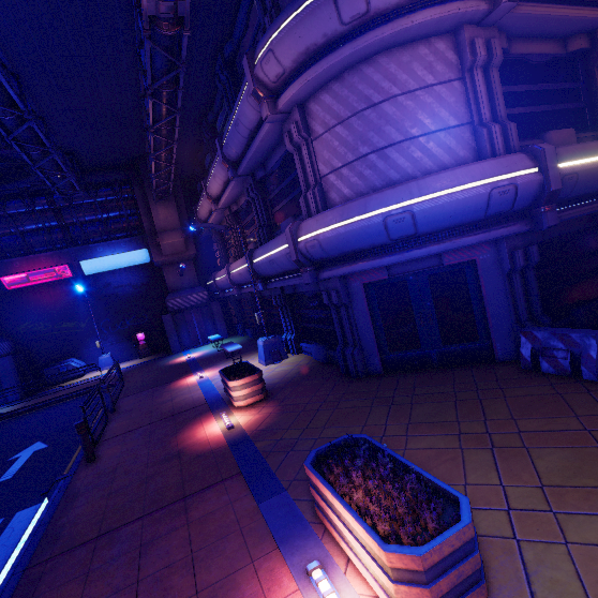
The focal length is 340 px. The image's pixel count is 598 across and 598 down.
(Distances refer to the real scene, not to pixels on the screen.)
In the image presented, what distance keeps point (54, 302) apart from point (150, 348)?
7248mm

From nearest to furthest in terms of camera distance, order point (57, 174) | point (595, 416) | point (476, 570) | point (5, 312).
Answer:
point (476, 570), point (595, 416), point (57, 174), point (5, 312)

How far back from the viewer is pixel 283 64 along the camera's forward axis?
842 centimetres

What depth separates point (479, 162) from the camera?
7.28m

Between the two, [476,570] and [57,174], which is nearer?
[476,570]

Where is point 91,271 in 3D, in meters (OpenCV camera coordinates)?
(-15.13, -1.97, 24.77)

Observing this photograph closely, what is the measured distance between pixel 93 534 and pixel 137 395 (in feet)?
30.4

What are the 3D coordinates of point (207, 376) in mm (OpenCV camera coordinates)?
(-3908, 3315, 14471)

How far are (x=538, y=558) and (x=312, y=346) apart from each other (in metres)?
9.70

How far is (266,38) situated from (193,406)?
413 inches

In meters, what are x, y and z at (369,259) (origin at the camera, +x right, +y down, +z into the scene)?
(1.67, -0.93, 8.26)

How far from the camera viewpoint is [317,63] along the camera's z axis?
7.97 m

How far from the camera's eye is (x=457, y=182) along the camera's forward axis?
7.11 metres

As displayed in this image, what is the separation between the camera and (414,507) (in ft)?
11.6

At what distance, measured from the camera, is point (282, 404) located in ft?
30.4

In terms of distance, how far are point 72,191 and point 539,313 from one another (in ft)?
65.0

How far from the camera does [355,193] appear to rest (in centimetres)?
877

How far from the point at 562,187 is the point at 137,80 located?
615 inches

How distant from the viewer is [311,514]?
15.8ft

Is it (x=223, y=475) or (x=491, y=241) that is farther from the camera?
(x=491, y=241)

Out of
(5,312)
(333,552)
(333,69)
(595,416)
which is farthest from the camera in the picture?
(5,312)

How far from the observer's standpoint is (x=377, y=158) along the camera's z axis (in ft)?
27.1

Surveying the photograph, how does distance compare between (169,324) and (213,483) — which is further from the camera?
(169,324)
